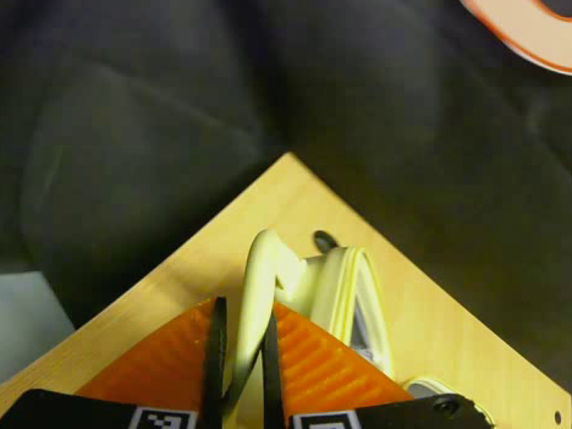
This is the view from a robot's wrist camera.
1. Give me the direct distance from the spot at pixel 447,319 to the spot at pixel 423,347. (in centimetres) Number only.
12.4
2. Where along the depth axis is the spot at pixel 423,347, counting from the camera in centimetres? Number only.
58.0
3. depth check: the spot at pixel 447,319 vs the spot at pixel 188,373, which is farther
spot at pixel 447,319
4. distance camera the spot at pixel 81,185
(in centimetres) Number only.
72.6
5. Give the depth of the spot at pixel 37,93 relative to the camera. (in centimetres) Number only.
55.1
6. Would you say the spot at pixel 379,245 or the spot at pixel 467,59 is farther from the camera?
spot at pixel 379,245
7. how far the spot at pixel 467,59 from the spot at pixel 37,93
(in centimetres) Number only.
69.1
